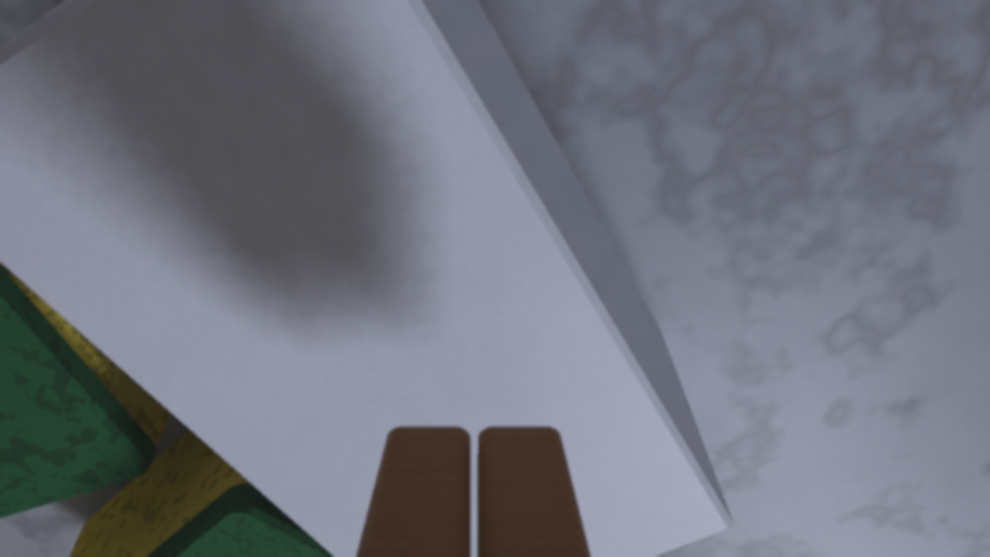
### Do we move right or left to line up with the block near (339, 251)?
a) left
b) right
a

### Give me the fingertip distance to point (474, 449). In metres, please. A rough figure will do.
0.02m

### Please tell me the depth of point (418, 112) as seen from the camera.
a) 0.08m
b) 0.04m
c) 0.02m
a

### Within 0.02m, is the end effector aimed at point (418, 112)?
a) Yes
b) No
b

